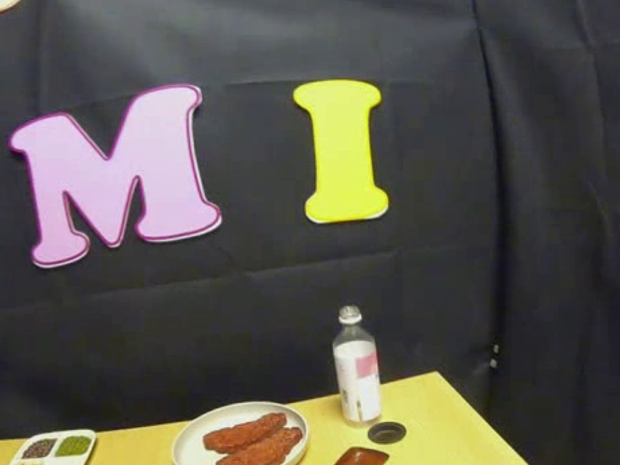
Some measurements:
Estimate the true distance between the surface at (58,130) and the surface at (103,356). About 482 millimeters.
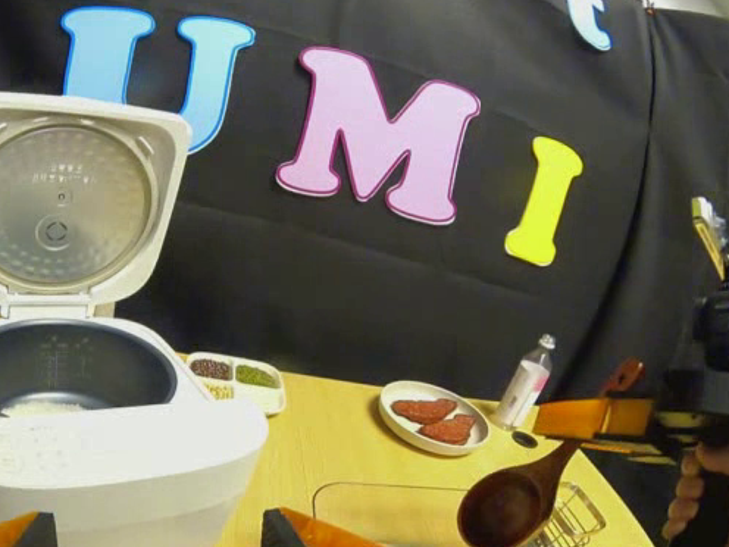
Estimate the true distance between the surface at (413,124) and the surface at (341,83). About 150 millimeters.
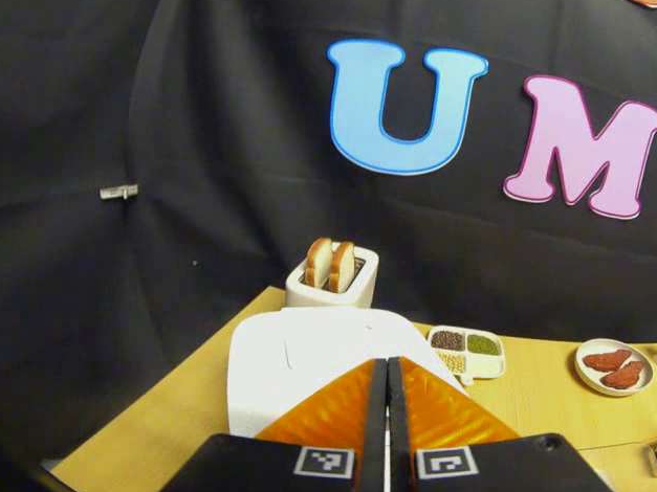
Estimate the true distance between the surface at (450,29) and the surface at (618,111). About 415 millimeters.
